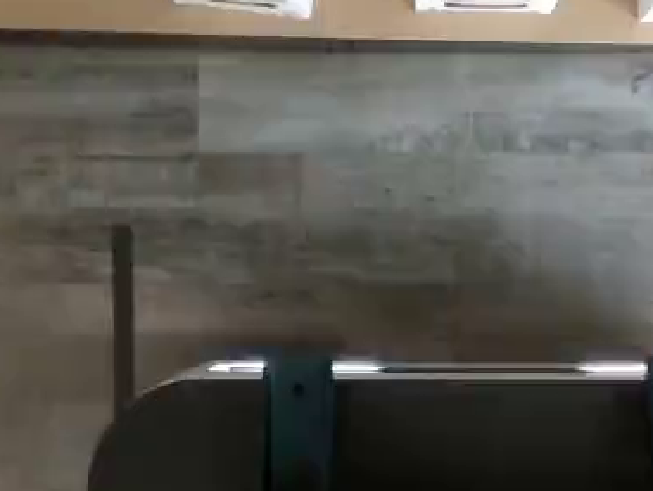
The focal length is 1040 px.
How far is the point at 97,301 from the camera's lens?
1.028 m

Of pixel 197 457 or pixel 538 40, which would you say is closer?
pixel 197 457

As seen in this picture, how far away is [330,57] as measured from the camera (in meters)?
1.005

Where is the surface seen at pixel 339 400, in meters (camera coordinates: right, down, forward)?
(0.008, 0.098, 0.664)

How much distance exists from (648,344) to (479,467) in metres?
0.384

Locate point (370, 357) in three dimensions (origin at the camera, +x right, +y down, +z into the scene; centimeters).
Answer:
(4.2, 10.7, 100.1)

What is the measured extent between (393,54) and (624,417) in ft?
1.554

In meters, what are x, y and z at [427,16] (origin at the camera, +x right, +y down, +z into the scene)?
(0.090, -0.205, 0.926)

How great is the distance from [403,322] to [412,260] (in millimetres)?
60

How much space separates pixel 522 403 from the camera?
0.652 meters

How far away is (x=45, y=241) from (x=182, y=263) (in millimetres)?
133

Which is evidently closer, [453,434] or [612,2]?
[453,434]

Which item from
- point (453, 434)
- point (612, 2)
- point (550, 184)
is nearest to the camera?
point (453, 434)

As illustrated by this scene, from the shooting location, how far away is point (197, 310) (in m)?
1.018

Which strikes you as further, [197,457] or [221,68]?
[221,68]

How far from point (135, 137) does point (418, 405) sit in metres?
0.483

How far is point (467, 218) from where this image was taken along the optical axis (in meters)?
0.990

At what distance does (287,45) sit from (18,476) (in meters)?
0.488

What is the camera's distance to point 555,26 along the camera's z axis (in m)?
0.915

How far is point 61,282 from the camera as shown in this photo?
1031 mm

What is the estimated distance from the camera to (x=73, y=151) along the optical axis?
1.029 meters

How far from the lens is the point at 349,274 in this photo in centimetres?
100.2

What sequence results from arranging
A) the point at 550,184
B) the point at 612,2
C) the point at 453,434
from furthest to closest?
the point at 550,184 → the point at 612,2 → the point at 453,434
